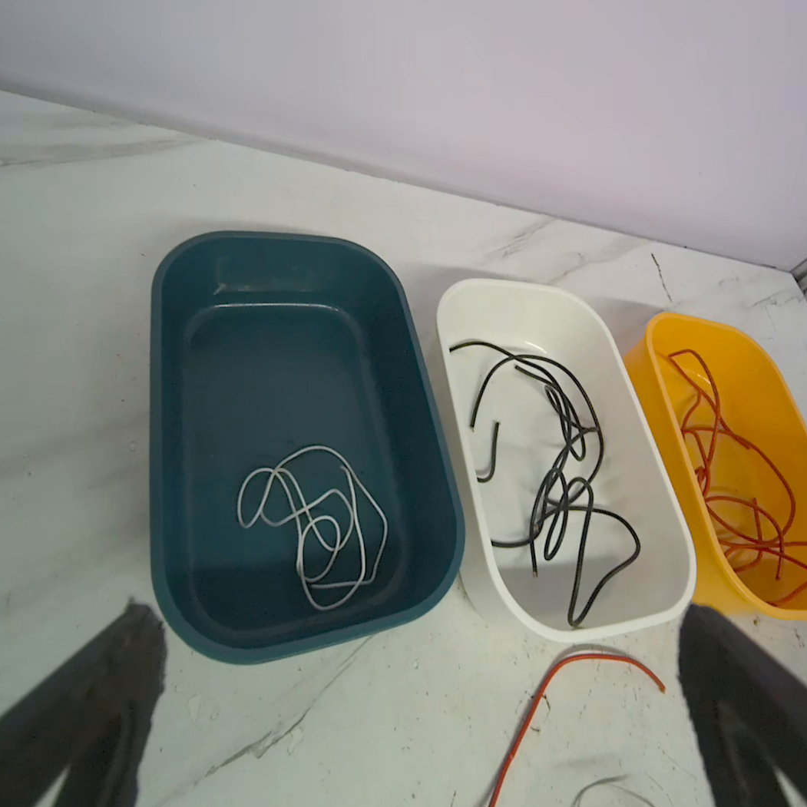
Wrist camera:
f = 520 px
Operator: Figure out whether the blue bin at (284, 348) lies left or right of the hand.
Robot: Left
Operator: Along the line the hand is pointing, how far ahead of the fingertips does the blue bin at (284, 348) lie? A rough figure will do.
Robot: About 0.28 metres
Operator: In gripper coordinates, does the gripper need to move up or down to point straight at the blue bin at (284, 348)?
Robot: Down
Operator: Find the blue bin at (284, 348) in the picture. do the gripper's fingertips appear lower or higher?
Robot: Lower
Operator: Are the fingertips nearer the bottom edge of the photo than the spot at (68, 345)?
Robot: Yes
